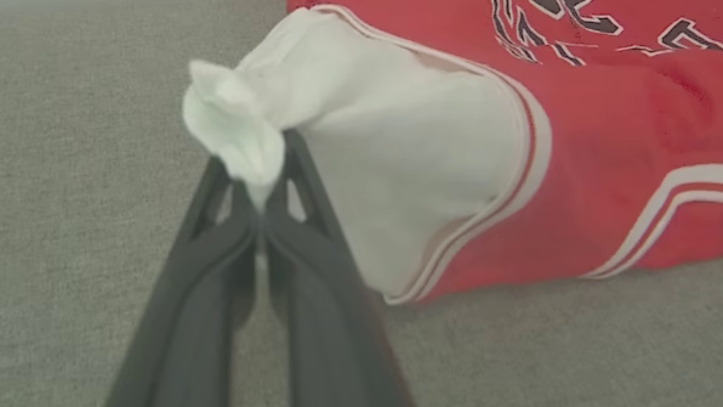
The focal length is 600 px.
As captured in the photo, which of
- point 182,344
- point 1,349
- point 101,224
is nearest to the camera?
point 182,344

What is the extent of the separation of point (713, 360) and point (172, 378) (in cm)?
24.9

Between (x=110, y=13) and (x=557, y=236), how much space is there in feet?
0.984

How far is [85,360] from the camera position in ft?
0.710

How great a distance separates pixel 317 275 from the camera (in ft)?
0.247

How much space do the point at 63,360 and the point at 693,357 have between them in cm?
23.8

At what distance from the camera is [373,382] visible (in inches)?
2.57

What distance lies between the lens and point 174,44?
13.35 inches

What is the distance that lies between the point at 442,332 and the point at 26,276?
16.5 cm

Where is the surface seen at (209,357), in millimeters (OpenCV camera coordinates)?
(-17, 17, 67)

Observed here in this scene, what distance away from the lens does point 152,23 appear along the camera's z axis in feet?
1.162

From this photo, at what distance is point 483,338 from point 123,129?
19.0 cm

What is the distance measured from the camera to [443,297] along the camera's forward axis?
0.829 ft

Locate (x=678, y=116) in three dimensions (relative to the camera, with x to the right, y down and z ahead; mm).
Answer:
(138, -39, 272)

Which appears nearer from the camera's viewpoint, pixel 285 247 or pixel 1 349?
pixel 285 247

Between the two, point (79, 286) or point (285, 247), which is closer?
point (285, 247)

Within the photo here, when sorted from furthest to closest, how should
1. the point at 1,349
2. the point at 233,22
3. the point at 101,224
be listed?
the point at 233,22, the point at 101,224, the point at 1,349

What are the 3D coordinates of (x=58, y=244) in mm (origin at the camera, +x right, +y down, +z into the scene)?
(-126, 18, 241)

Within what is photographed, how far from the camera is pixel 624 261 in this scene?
26.5 cm

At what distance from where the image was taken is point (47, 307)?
0.225 m

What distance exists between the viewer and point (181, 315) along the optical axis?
0.228ft

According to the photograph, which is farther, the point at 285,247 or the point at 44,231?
the point at 44,231

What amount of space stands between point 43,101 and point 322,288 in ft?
0.918
